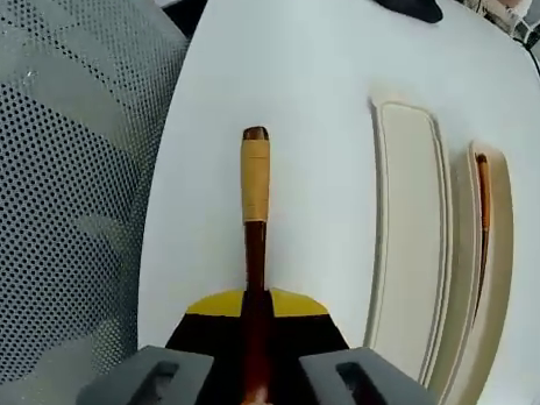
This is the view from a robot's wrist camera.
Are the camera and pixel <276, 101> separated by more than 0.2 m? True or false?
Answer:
false
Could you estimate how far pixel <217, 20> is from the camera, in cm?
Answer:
16
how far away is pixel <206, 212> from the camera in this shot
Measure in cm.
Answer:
13
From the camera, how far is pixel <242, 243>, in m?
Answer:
0.13
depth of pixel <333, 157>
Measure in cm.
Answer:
14
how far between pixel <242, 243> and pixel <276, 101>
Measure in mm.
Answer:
91
